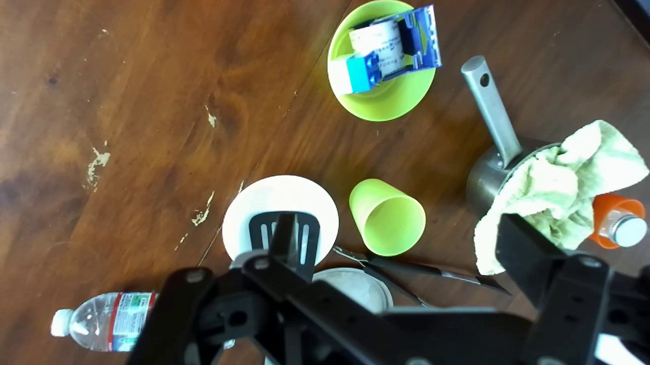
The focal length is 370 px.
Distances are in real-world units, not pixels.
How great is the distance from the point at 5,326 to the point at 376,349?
0.545 m

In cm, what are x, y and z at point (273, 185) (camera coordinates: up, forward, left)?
(-0.1, 42.3, 6.0)

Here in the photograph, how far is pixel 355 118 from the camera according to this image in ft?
1.468

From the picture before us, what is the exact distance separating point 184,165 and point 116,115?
83 mm

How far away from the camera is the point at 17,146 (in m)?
0.372

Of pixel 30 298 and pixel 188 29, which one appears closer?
pixel 188 29

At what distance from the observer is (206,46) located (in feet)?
1.247

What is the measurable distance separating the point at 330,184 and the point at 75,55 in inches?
11.71

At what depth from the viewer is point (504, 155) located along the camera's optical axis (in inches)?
16.85

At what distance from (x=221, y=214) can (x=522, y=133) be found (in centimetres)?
41.8

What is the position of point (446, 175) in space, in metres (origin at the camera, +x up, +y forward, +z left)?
(0.012, 0.511, -0.164)

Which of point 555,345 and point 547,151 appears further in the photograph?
point 547,151

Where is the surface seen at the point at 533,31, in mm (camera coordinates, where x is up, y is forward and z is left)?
(191, 465, -258)

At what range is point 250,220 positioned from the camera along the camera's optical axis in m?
0.450

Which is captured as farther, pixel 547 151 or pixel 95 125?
pixel 547 151

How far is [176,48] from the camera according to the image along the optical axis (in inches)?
14.73

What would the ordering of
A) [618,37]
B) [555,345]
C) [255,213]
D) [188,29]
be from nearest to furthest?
[555,345]
[188,29]
[255,213]
[618,37]

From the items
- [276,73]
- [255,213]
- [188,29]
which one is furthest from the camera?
[255,213]

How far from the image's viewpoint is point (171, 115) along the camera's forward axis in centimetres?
39.6

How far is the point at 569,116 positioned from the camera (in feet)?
1.733

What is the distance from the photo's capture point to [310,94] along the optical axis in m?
0.423

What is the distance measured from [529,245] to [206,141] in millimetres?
355

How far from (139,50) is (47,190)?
0.179 metres
